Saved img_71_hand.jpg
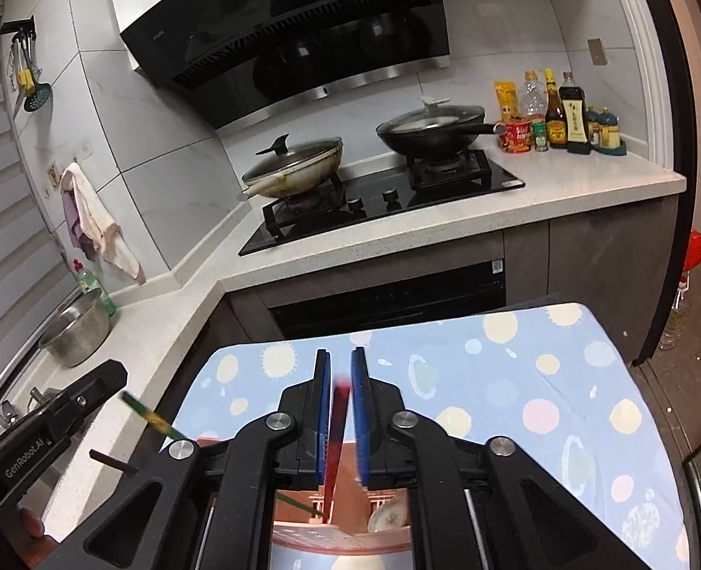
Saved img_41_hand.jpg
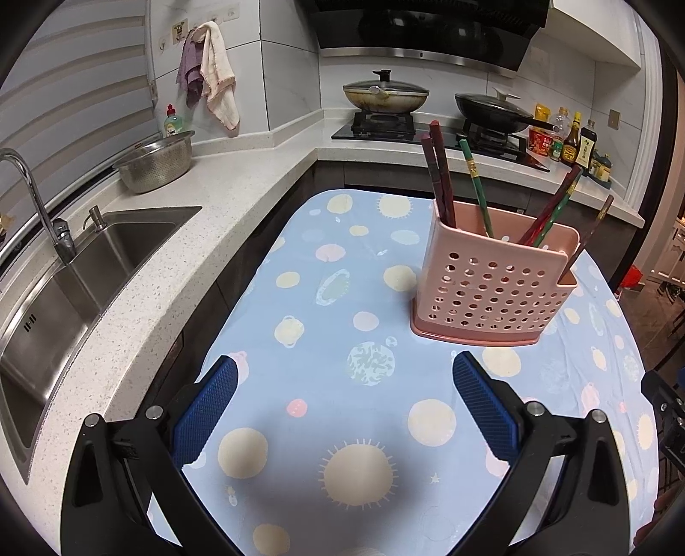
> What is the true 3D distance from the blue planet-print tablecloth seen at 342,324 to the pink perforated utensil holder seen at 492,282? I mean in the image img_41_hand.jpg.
I get 173 mm.
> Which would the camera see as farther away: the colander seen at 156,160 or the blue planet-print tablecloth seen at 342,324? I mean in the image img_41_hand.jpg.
The colander, by depth.
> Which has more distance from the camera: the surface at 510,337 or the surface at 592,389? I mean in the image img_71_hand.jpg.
That's the surface at 510,337.
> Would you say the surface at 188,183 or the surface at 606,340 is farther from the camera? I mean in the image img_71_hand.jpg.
That's the surface at 188,183.
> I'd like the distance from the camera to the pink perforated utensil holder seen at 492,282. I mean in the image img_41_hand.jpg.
222 mm, roughly.
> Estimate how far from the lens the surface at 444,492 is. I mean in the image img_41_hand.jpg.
Approximately 165 mm.
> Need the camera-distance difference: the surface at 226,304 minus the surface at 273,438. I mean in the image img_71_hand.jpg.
I'd say 697 mm.
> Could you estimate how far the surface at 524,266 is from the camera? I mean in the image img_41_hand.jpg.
Around 200 mm.
